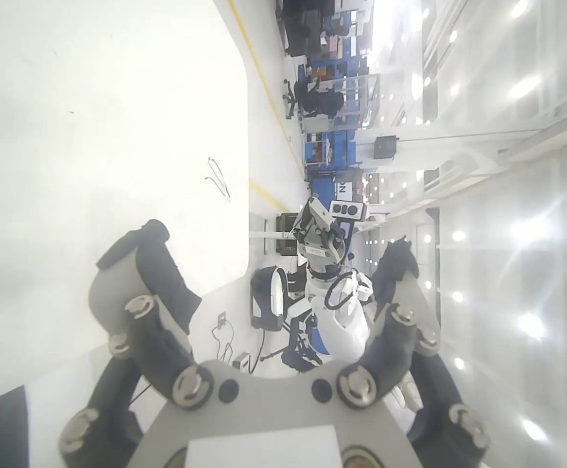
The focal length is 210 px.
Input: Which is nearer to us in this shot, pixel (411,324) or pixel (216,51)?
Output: pixel (411,324)
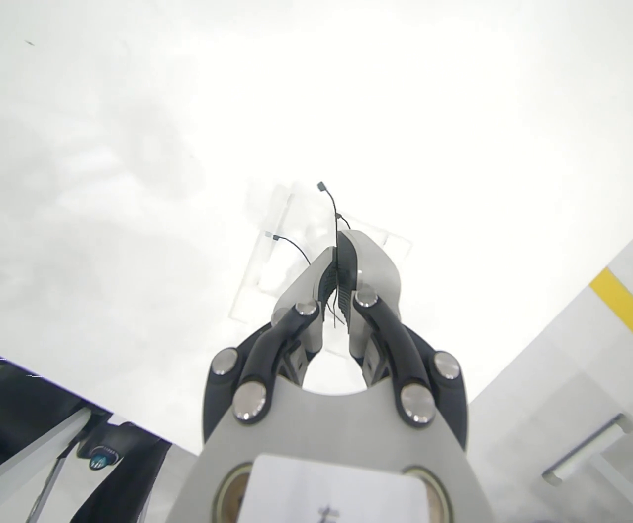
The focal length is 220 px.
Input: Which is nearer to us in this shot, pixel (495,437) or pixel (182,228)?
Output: pixel (182,228)
